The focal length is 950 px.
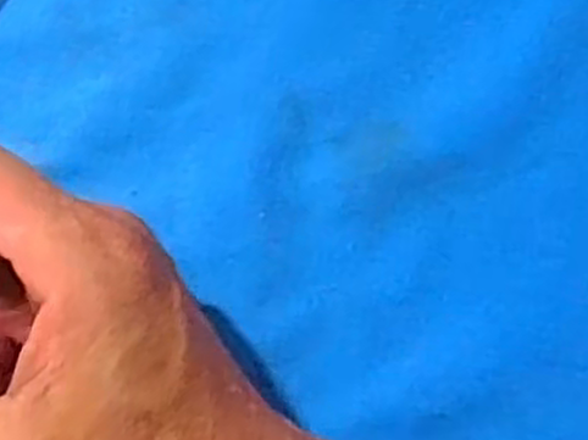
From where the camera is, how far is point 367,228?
0.333 metres

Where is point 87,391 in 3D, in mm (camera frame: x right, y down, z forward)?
(-51, 42, 236)

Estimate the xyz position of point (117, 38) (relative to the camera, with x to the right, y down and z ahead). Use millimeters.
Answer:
(-63, -65, 333)

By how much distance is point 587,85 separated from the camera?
359mm

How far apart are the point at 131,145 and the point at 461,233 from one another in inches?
4.58

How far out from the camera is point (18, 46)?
0.327 meters

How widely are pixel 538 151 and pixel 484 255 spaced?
44mm

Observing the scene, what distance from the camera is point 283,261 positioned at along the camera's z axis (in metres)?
0.328

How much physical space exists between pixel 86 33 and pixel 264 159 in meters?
0.078

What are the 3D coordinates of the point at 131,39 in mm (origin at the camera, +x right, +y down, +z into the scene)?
(-58, -65, 334)

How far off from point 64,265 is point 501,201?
169 mm

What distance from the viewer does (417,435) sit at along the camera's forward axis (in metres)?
0.320

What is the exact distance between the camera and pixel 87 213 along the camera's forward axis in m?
0.241

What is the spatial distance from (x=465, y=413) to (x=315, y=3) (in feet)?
0.487

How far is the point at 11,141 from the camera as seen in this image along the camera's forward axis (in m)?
0.319

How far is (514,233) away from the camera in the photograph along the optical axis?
0.347 meters

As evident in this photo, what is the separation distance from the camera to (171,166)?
0.327m

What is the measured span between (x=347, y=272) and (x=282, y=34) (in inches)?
3.42
